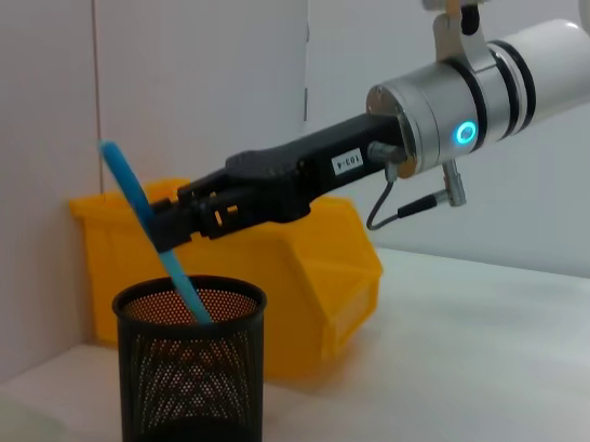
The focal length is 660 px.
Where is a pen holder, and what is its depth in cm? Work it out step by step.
Pixel: (189, 401)
Endpoints: (120, 390), (263, 390)
Size in pixels = 263 - 120 = 143 px
Real size: about 7.6 cm
Distance from the camera = focal length * real size / size in pixels = 660 * 7.6 / 143 = 35.1 cm
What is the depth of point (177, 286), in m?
0.37
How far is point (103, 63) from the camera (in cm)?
52.5
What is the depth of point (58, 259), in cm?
51.1
